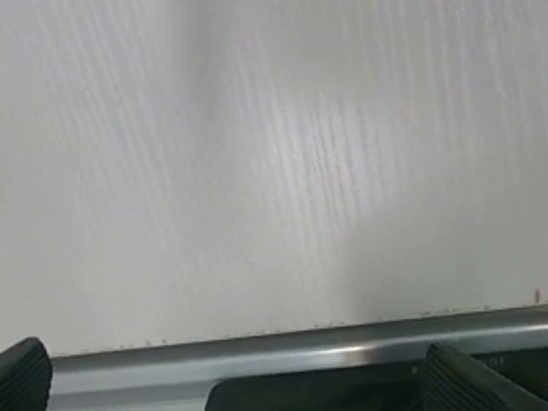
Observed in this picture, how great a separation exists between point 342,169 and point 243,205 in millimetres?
37

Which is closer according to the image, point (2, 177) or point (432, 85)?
point (432, 85)

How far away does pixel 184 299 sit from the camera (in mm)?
278

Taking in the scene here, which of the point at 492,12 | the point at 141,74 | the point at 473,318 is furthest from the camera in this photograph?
the point at 473,318

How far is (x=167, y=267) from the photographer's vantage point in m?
0.27

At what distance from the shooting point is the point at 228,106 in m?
0.24

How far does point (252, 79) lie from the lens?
0.787ft

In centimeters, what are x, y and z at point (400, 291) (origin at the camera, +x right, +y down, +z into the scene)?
(4.6, 3.1, 26.6)

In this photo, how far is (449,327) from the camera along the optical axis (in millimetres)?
266

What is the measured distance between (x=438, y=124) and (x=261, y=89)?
0.06 meters

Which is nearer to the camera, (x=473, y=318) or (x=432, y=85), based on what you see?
(x=432, y=85)

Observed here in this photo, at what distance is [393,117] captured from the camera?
24.0 cm

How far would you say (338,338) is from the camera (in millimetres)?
275

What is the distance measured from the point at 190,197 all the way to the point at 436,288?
9.3cm

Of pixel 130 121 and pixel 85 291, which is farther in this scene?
pixel 85 291

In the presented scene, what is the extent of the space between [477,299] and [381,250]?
39 millimetres

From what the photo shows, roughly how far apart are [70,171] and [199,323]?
76mm

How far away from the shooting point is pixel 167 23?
235mm

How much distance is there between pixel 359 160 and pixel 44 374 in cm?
14.0

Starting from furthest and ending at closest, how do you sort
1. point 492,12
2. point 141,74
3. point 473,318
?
point 473,318 > point 141,74 > point 492,12

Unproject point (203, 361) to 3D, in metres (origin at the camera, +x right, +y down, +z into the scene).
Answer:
(-0.028, 0.062, 0.287)

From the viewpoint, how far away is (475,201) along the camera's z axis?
0.25 meters

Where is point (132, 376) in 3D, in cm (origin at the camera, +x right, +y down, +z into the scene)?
(-5.8, 7.0, 29.5)
